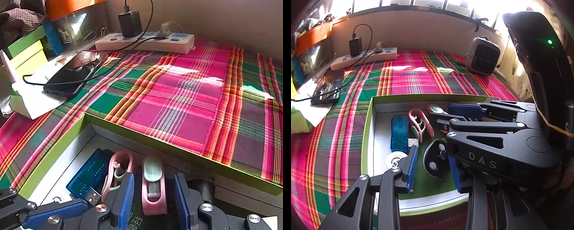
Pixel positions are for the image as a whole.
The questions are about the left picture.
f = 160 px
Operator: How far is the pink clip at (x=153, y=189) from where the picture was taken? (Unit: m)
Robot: 0.112 metres
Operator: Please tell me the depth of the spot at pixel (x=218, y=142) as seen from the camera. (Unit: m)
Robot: 0.155 metres
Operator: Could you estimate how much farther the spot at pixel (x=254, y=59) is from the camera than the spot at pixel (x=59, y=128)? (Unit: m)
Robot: 0.070 metres
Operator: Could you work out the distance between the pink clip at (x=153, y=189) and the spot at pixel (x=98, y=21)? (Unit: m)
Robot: 0.603 metres
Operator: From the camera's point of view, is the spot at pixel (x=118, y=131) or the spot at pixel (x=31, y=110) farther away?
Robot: the spot at pixel (x=31, y=110)
